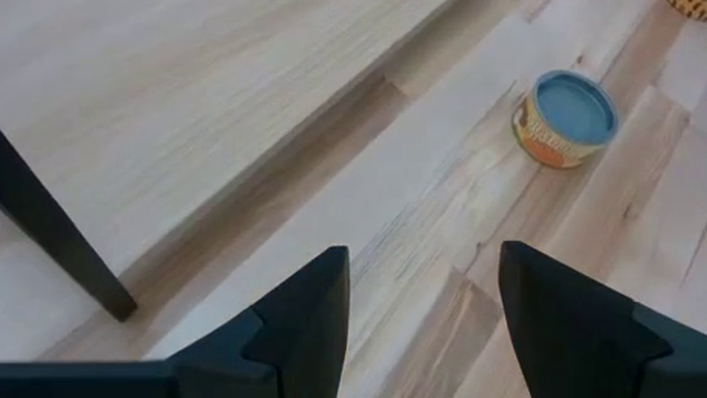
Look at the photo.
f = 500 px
From the viewpoint of this photo, the surface at column 193, row 209 is 24 centimeters away.
The actual distance between the surface at column 193, row 209 and the orange-labelled can at column 565, row 118 is close to 25 centimeters.
In camera coordinates, the orange-labelled can at column 565, row 118 has a depth of 34 centimeters.
The surface at column 16, row 307 lies at roughly 25 centimeters from the camera.
